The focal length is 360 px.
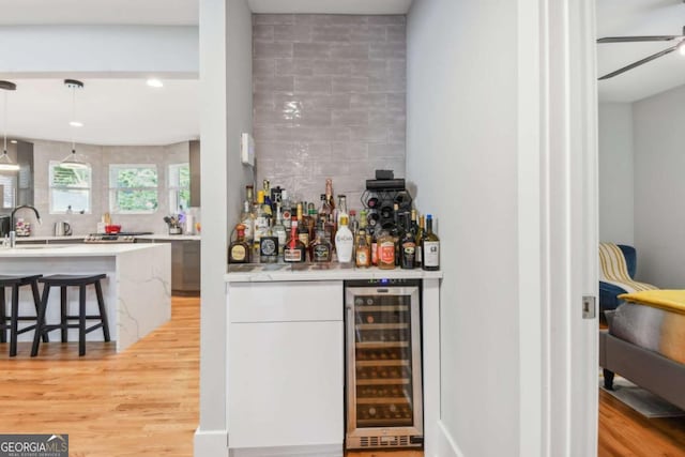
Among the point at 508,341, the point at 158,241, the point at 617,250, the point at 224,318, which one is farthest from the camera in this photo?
the point at 158,241

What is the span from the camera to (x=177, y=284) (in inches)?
216

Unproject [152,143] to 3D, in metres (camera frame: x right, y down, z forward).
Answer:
(-3.29, -1.46, 6.21)

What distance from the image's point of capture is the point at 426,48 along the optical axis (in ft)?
6.26

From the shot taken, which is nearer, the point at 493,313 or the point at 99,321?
the point at 493,313

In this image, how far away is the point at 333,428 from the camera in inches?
68.3

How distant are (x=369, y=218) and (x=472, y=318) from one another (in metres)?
0.94

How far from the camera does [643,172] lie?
440 cm

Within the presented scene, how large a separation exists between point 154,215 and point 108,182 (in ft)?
3.32

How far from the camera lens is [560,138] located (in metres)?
0.97

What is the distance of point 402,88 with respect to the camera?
92.0 inches

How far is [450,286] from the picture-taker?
5.39 feet

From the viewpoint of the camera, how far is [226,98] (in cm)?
175

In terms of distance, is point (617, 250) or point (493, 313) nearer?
point (493, 313)

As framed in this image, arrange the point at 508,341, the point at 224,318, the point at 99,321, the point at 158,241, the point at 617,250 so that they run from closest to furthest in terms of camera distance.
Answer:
the point at 508,341 → the point at 224,318 → the point at 99,321 → the point at 617,250 → the point at 158,241

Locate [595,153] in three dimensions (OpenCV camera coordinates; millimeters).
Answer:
(687, -203, 974)

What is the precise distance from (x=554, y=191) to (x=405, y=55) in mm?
1717

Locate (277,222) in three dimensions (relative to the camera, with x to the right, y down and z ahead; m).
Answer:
(-0.38, -0.04, 2.12)

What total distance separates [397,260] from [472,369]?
66 centimetres

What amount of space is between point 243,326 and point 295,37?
178 cm

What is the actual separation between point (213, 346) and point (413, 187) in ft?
4.61

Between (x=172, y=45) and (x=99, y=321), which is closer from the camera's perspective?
(x=172, y=45)

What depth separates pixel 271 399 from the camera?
67.9 inches
